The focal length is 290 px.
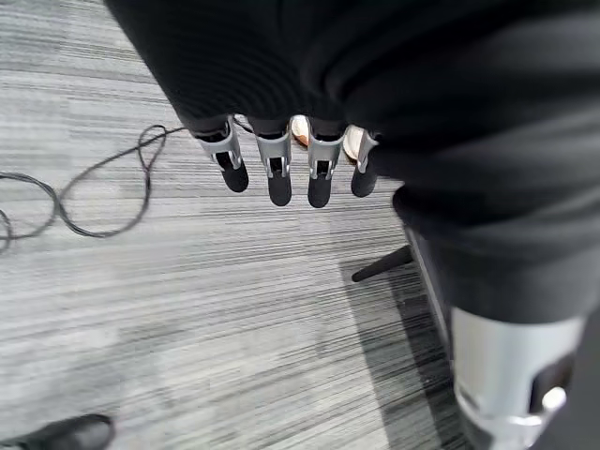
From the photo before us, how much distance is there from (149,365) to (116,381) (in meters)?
0.051

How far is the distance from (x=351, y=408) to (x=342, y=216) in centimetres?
45.4

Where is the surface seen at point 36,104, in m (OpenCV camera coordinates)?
(-0.521, -0.270, 0.555)

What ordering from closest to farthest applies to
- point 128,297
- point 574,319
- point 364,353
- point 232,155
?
point 574,319, point 232,155, point 128,297, point 364,353

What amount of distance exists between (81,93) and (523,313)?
80.6 cm

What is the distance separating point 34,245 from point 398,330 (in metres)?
0.769

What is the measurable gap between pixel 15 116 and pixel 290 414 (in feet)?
2.522

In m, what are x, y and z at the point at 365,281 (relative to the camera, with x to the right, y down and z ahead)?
(0.150, 0.096, 0.744)

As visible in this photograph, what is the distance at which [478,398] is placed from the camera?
0.085 m

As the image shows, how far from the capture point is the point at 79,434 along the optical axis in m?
0.422

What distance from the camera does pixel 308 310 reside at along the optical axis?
65.5 centimetres

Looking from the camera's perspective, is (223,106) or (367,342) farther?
(367,342)

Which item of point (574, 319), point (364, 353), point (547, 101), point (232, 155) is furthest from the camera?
point (364, 353)

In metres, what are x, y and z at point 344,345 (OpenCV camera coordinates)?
(0.087, 0.232, 0.666)

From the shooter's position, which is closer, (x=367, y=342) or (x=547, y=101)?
(x=547, y=101)

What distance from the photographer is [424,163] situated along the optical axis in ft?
0.177

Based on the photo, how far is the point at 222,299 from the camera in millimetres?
586

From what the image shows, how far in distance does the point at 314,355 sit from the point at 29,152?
67.1 centimetres

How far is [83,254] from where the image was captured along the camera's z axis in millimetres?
513

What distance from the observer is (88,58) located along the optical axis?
62.4cm

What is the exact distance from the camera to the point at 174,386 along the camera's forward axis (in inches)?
20.16

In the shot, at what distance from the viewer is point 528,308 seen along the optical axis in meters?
0.061

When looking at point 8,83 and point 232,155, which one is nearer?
point 232,155
